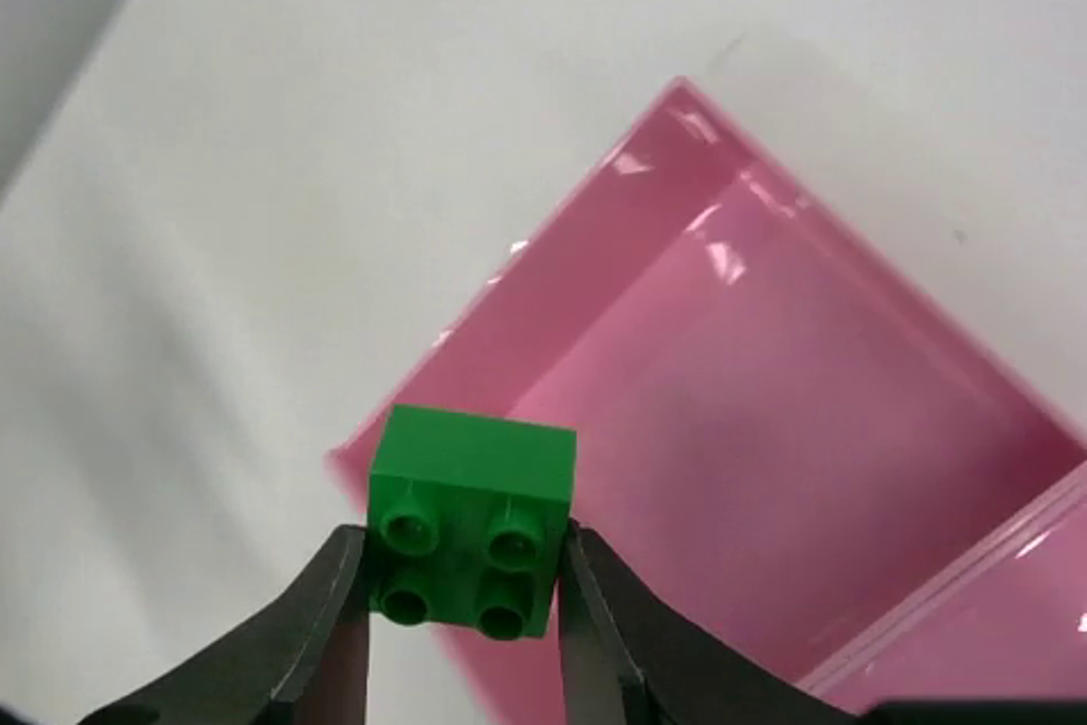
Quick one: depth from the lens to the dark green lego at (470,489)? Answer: 135 millimeters
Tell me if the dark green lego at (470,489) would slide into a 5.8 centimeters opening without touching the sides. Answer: yes
